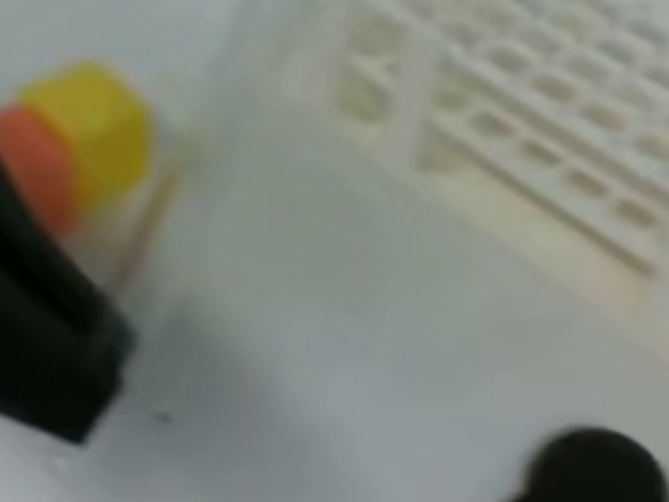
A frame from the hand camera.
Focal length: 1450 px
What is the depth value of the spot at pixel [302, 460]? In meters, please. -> 0.448
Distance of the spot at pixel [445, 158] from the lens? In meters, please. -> 0.536
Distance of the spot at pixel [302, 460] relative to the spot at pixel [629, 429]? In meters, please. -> 0.107
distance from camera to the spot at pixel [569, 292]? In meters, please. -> 0.519
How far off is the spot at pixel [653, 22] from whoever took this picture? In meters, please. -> 0.528
